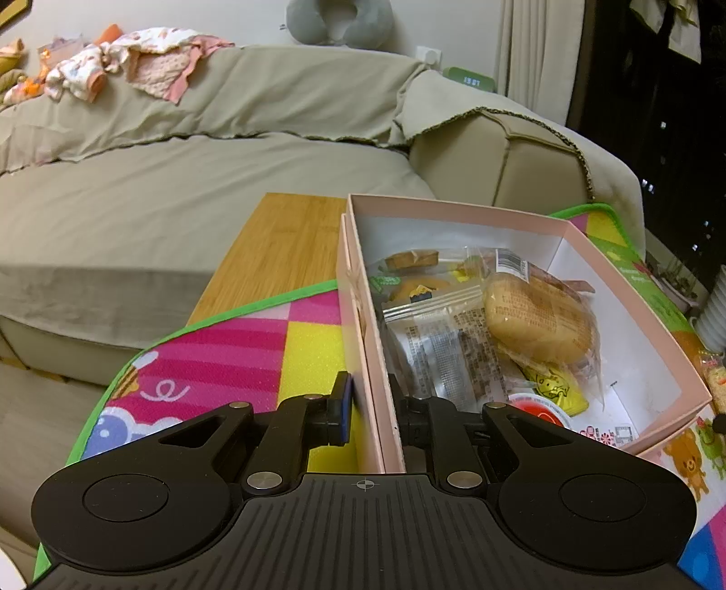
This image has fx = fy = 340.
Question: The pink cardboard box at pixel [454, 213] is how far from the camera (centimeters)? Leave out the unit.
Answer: 23.2

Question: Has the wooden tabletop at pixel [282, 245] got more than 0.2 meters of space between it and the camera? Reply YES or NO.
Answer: YES

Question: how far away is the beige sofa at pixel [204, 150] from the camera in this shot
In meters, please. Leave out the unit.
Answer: 0.679

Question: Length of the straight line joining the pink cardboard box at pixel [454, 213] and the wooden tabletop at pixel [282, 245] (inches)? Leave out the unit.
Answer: 6.1

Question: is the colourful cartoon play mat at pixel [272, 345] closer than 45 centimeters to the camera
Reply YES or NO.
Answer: YES

